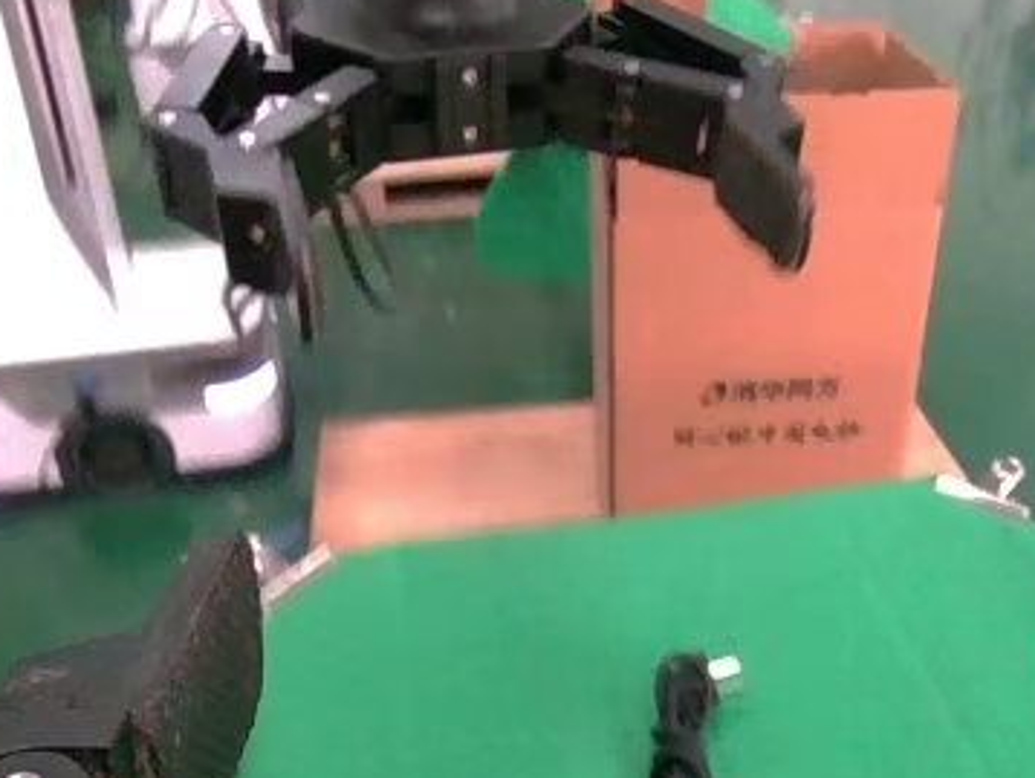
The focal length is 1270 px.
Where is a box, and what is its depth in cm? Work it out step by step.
Position in the image: (756, 357)
Opposite edges: (597, 270), (932, 270)
Size in pixels = 932 - 597 = 335 px
True size ~ 41.4 cm
Distance = focal length * true size / size in pixels = 1270 * 41.4 / 335 = 156.9 cm
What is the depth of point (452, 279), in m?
2.897
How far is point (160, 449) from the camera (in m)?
2.216
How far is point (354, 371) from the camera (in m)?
2.533
